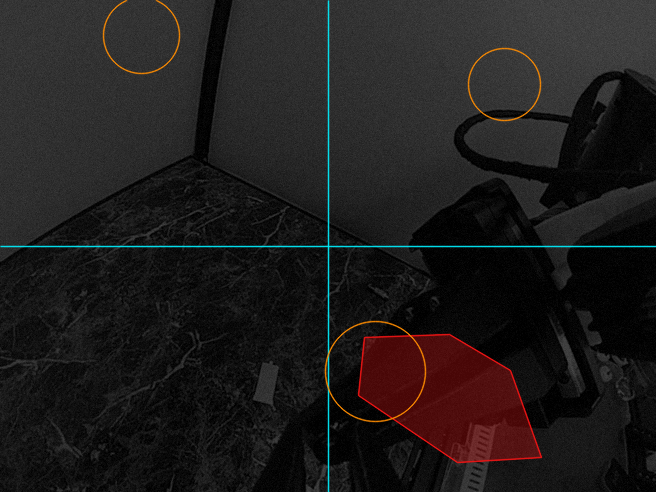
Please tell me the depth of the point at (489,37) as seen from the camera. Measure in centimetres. 49.4 centimetres
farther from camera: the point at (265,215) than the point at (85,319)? yes
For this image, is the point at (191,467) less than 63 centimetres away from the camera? yes
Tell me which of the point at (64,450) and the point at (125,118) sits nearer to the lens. the point at (64,450)
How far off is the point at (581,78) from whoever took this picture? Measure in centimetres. 44.7 centimetres
